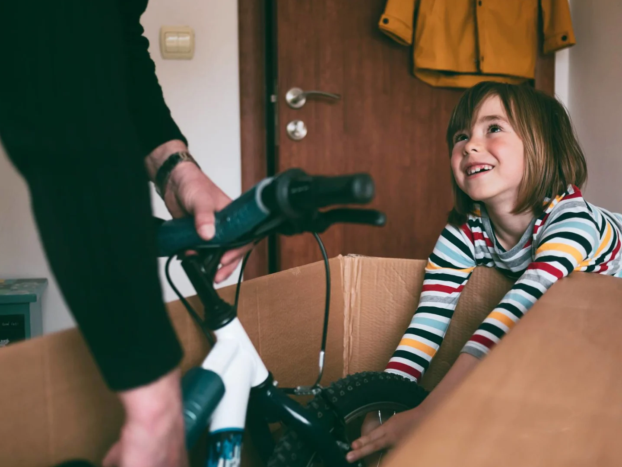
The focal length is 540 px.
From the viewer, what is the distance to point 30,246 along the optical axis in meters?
1.58

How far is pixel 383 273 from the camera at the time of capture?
865mm

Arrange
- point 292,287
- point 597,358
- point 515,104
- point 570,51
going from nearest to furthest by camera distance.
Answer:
1. point 597,358
2. point 292,287
3. point 515,104
4. point 570,51

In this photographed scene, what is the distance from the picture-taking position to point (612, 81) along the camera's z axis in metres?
1.74

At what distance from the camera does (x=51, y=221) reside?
0.27 metres

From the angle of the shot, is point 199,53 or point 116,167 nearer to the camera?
point 116,167

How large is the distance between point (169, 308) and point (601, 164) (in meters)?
1.71

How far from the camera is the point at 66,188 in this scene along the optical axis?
271mm

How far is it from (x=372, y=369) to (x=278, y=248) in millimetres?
770

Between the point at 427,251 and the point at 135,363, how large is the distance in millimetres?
1598

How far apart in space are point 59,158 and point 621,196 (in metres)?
1.83

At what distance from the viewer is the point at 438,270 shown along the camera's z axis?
83 cm

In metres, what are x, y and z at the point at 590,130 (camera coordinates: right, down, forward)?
(0.95, -0.35, 1.82)

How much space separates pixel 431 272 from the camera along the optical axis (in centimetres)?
84

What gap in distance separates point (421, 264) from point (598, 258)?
26cm

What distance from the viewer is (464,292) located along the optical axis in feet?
2.71

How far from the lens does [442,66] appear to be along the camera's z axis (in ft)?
5.39

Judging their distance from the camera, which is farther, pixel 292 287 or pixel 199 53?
pixel 199 53

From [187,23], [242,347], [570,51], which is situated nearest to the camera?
[242,347]

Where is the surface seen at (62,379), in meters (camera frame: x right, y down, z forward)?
(-0.18, 0.11, 0.41)

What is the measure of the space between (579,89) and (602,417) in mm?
1889

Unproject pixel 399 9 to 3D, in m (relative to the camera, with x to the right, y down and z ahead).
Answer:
(0.26, -0.66, 1.60)

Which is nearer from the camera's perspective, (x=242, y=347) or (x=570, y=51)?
(x=242, y=347)
